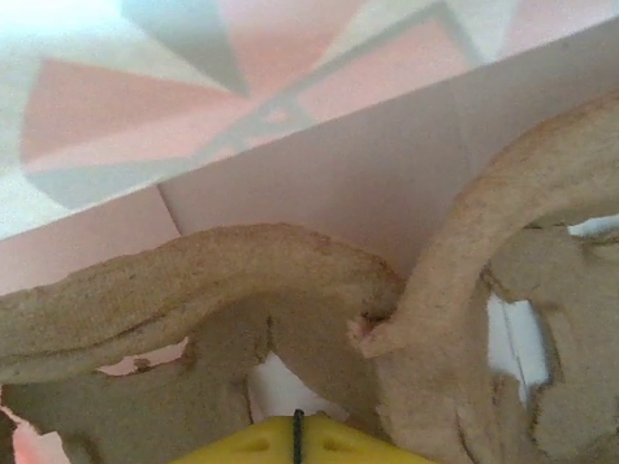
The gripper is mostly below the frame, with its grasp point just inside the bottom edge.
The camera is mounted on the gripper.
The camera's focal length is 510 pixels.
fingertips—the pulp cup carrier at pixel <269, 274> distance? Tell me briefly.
About 3.4 cm straight-line.

